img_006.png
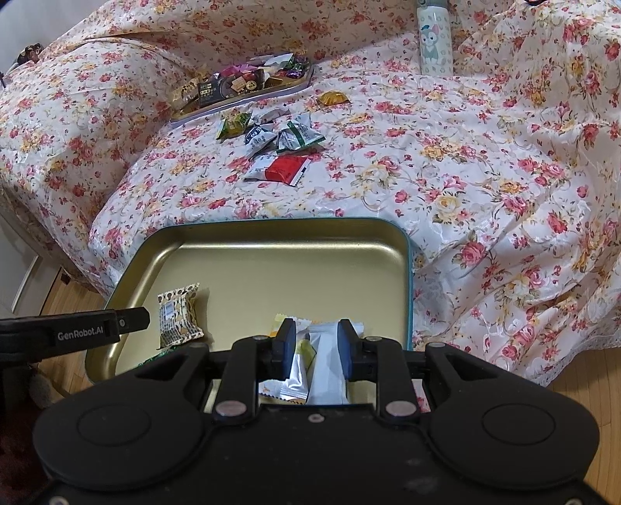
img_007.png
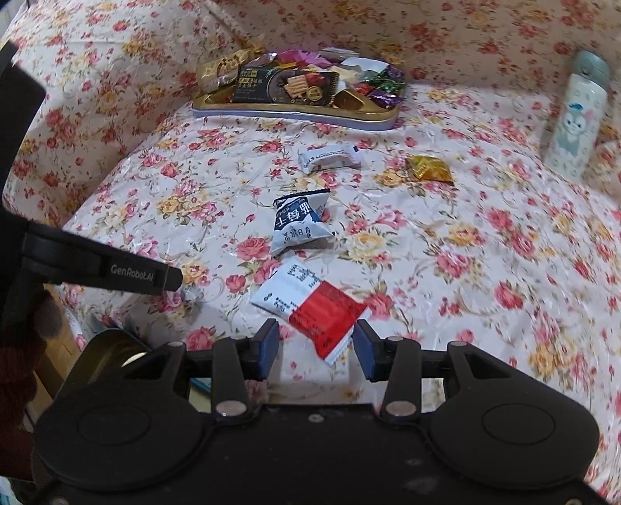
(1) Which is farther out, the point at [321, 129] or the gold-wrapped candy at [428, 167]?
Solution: The point at [321, 129].
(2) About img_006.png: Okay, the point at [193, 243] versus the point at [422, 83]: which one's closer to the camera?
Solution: The point at [193, 243].
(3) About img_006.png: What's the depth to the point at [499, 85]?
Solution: 36.8cm.
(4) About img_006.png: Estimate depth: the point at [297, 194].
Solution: 31.2cm.
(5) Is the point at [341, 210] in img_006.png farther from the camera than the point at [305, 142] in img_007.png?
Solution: No.
